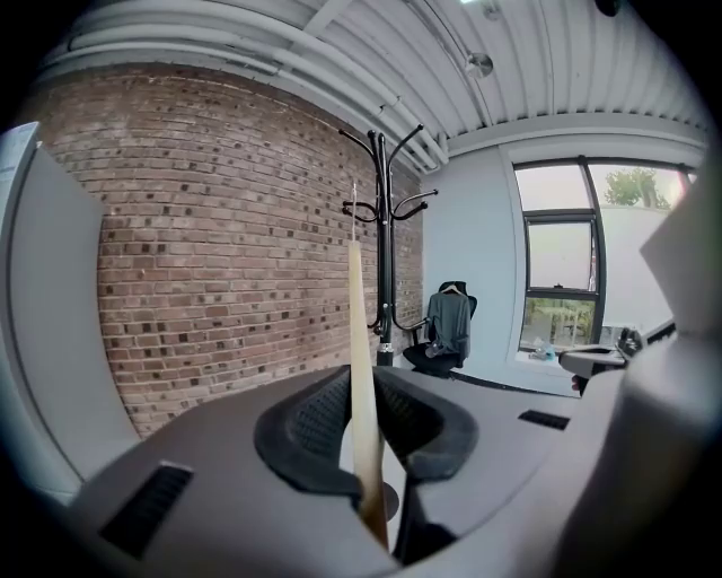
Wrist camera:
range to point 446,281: 1.92m
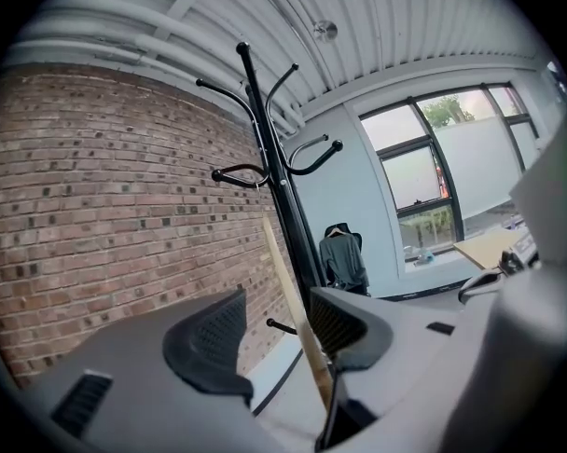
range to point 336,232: 1.68m
